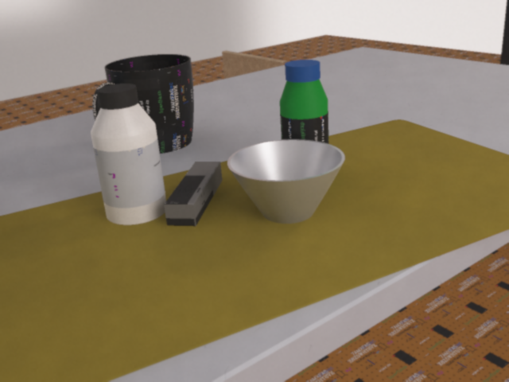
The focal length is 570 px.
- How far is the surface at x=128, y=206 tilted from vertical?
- 1 deg.
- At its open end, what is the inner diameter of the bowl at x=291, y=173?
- 8.7 cm.
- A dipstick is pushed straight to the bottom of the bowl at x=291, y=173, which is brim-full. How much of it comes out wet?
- 4.0 cm.
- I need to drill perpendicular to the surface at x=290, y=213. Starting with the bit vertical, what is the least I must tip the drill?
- 60 deg.
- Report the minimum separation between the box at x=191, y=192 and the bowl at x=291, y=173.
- 3.4 cm.
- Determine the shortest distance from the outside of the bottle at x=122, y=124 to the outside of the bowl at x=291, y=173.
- 5.8 cm.
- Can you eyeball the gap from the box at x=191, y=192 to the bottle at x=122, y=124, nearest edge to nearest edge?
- 1.0 cm.
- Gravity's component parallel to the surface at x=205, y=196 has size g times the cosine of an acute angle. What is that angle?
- 0 deg.
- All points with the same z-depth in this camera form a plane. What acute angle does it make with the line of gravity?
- 24 deg.
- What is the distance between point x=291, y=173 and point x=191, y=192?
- 8.7 cm.
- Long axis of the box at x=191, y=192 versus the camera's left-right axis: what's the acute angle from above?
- 80 deg.
